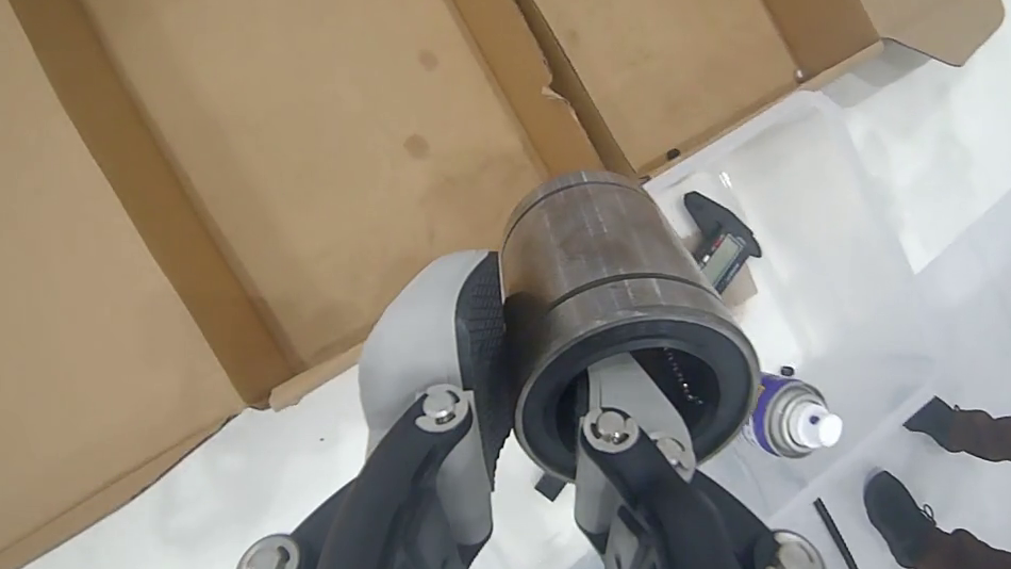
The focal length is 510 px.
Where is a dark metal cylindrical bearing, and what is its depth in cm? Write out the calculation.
Pixel: (600, 278)
Opposite edges: (508, 331), (728, 311)
Span in pixels = √((728 - 508)² + (331 - 311)²) = 221 px
Physical span ≈ 5.1 cm
Distance from the camera = focal length · physical span / span in pixels = 510 · 5.1 / 221 = 11.8 cm
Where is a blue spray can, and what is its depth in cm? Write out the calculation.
Pixel: (794, 423)
Opposite edges: (783, 456), (808, 384)
Span in pixels = √((808 - 783)² + (456 - 384)²) = 76 px
Physical span ≈ 4.1 cm
Distance from the camera = focal length · physical span / span in pixels = 510 · 4.1 / 76 = 27.5 cm
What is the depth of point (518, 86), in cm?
31.9
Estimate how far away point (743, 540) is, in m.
0.078
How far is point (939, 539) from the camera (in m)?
1.097
